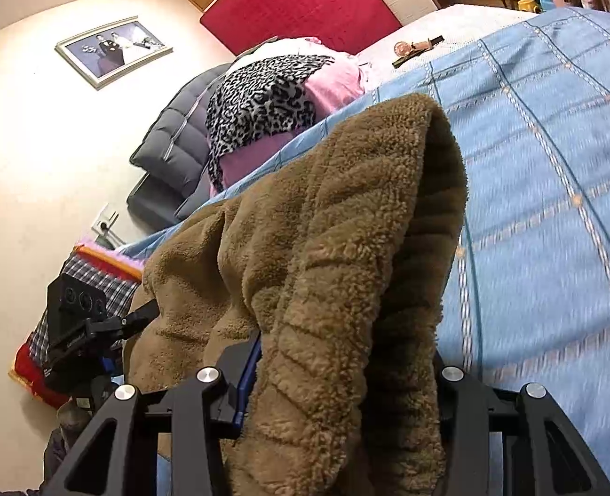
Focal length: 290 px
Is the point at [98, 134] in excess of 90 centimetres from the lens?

Yes

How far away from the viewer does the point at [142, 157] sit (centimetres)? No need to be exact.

132

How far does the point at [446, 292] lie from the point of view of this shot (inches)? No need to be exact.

9

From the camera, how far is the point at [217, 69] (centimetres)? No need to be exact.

220

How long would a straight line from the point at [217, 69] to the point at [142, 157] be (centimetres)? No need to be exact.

145

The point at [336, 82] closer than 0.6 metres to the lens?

No

